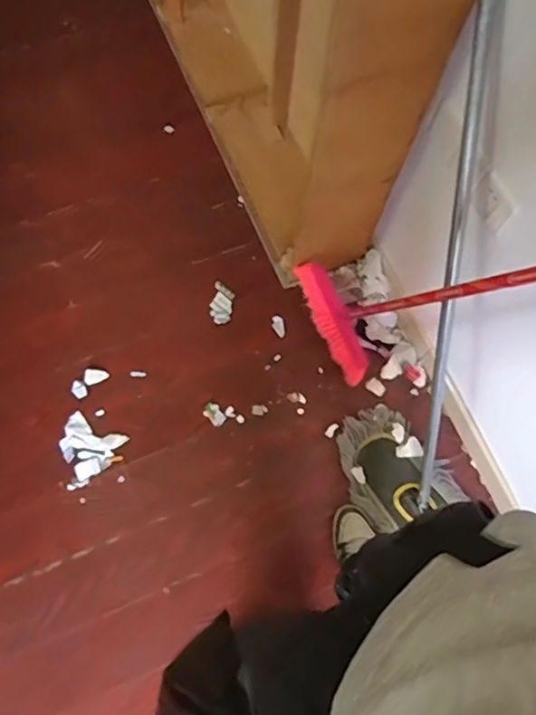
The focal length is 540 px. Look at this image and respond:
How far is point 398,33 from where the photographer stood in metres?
0.838

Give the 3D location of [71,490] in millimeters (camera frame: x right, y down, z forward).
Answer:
(-463, 314, 1279)

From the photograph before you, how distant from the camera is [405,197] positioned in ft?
3.785

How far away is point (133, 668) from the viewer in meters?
1.141

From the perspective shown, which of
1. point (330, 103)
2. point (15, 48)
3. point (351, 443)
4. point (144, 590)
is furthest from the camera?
point (15, 48)

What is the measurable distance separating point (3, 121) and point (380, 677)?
5.353 feet

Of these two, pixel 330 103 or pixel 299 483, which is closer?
pixel 330 103

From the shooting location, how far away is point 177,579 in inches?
48.10

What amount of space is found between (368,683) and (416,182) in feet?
3.099

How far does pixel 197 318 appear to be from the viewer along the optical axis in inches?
56.76

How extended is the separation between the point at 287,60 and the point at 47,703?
60.79 inches

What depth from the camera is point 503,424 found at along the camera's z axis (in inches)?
48.71

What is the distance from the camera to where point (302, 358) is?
1.408 meters

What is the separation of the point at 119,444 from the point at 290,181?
0.869m

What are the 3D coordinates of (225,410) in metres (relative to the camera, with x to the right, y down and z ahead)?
(-0.105, 0.132, 1.358)

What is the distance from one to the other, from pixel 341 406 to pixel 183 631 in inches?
24.65

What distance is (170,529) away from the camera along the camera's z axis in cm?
126.6

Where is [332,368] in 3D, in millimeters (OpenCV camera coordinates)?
(166, 29, 1392)

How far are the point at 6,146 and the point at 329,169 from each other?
0.984 m

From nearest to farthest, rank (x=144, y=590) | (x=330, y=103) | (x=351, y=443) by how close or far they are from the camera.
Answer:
(x=330, y=103) → (x=144, y=590) → (x=351, y=443)

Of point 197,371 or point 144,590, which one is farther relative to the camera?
point 197,371

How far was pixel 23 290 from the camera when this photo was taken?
1.440 m
